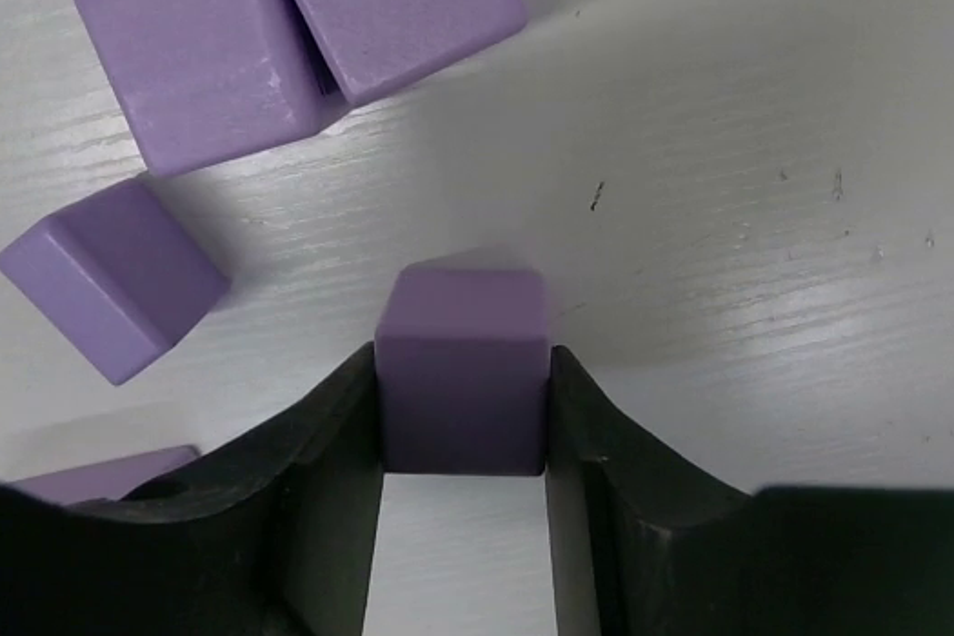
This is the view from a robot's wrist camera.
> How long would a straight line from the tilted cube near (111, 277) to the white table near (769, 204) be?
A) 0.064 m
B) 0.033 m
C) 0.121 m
C
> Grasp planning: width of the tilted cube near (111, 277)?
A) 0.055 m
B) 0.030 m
B
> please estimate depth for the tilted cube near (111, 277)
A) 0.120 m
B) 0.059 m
A
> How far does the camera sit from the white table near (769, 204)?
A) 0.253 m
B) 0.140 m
B
